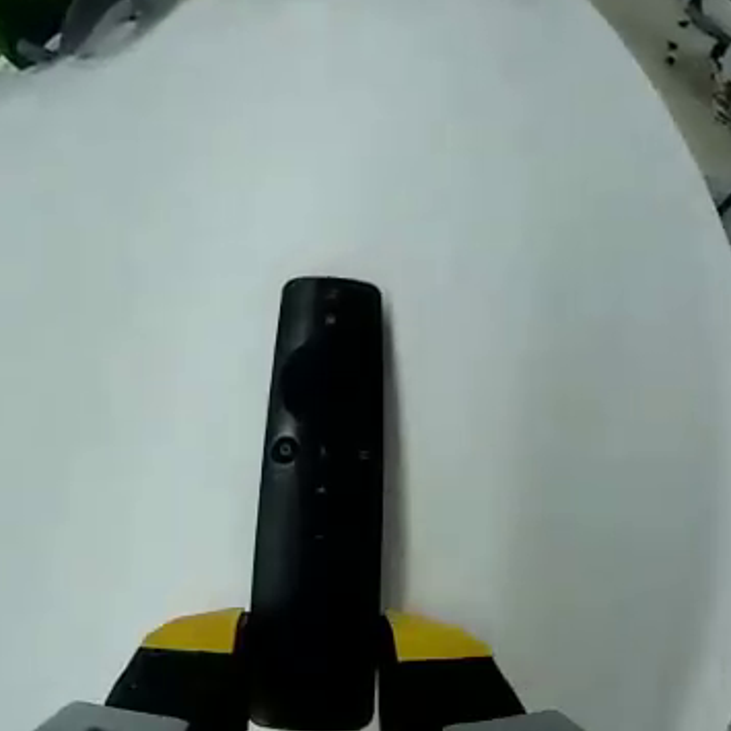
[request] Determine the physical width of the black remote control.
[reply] ~0.03 m.
